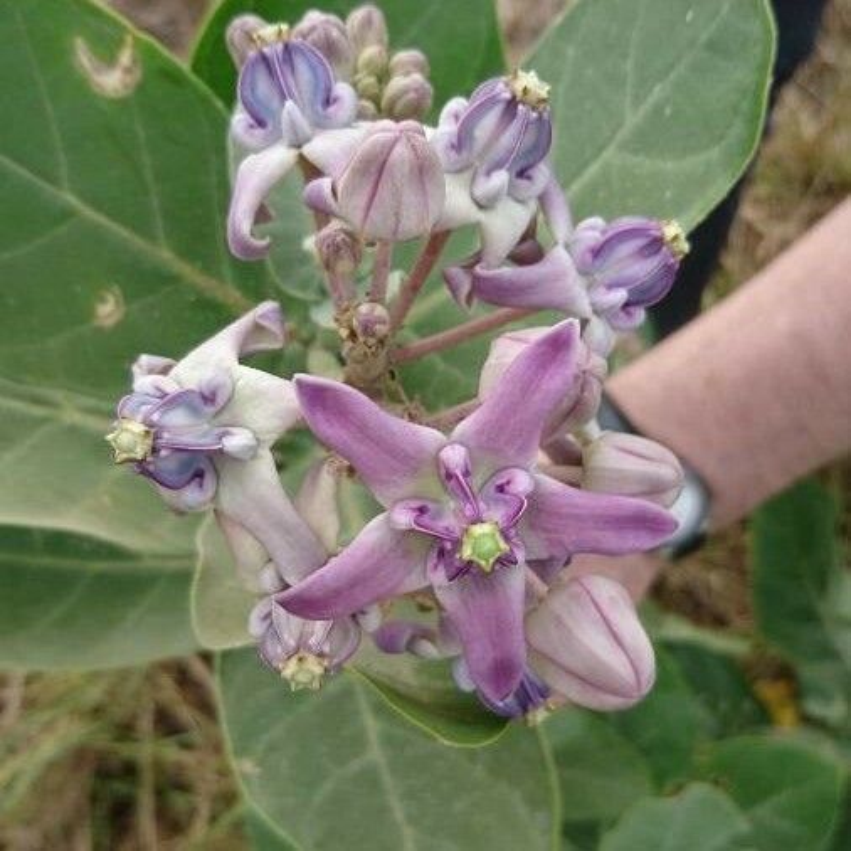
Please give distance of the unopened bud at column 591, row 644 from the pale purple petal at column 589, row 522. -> 23 mm
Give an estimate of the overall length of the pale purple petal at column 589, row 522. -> 16 mm
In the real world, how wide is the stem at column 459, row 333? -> 2 mm
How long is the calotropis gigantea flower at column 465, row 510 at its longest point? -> 42 mm
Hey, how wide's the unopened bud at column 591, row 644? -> 13 mm
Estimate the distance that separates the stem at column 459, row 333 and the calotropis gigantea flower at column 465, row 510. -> 43 mm
